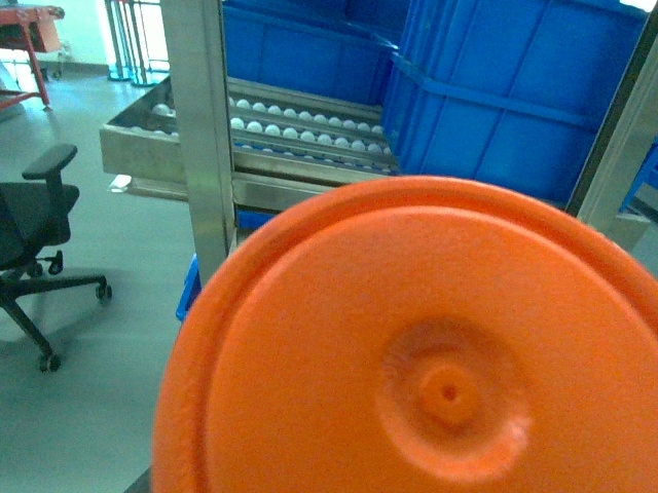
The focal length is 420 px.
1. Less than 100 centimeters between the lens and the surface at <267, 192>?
yes
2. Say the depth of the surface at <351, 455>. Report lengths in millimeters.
66 millimeters
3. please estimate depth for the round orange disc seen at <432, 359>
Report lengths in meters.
0.07 meters
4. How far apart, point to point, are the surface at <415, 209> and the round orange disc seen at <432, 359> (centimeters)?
3 centimeters
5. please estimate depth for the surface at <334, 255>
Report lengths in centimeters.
7 centimeters
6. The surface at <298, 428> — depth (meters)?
0.07 meters
